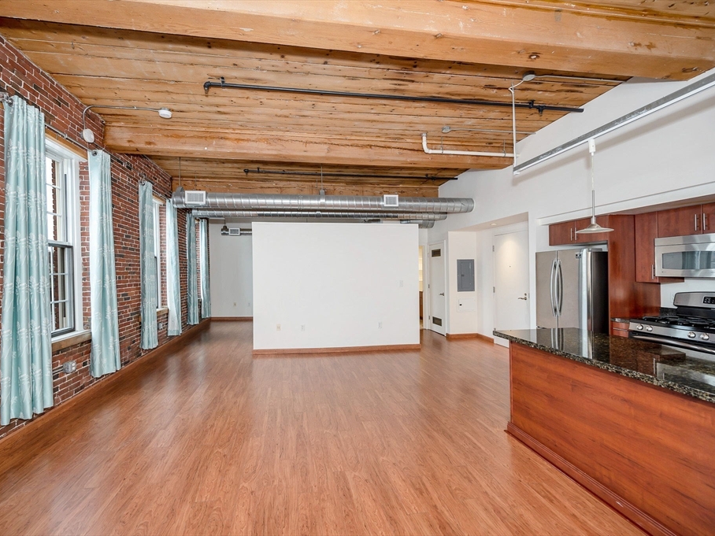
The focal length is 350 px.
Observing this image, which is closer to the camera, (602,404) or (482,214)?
(602,404)

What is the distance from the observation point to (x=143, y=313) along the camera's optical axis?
526 cm

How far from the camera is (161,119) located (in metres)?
4.22

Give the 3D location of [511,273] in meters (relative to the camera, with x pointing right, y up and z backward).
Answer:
(2.82, -0.10, -6.55)

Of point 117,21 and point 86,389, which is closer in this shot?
point 117,21

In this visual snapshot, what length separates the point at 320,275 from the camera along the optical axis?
6.49 m

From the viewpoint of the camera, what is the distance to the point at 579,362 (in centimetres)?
247

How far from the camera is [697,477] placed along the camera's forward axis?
1.81m

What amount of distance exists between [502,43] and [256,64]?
2.03 metres

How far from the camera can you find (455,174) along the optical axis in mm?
7091

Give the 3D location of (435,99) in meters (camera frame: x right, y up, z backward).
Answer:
(0.83, 1.81, -3.77)

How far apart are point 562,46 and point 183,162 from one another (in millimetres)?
5624

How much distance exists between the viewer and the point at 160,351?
6.02 m

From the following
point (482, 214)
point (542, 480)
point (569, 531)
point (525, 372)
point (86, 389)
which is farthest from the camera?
point (482, 214)

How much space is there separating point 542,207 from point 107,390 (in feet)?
20.2

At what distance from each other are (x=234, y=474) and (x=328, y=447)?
78cm

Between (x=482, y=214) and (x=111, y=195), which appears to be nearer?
(x=111, y=195)

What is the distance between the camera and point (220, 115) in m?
4.09

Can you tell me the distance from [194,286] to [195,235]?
1.40 meters

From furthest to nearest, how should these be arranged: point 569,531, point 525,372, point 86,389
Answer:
point 86,389 → point 525,372 → point 569,531

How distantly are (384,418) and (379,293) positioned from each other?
3362 millimetres

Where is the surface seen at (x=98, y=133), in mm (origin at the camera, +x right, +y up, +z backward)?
(-3225, 1675, -4134)

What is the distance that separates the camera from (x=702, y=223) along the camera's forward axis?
11.1 feet
